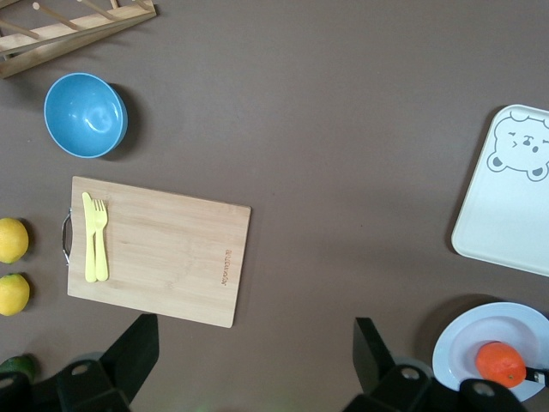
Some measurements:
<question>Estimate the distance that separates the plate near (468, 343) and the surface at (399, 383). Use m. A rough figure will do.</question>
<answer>0.64 m.</answer>
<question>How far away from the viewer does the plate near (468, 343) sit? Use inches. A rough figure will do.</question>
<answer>24 in.</answer>
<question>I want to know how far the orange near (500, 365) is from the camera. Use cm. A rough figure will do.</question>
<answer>57 cm.</answer>
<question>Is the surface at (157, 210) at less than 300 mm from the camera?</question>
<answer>Nope.</answer>
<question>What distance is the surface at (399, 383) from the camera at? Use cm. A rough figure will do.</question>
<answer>10 cm.</answer>
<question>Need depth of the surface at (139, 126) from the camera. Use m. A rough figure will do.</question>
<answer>0.59 m.</answer>
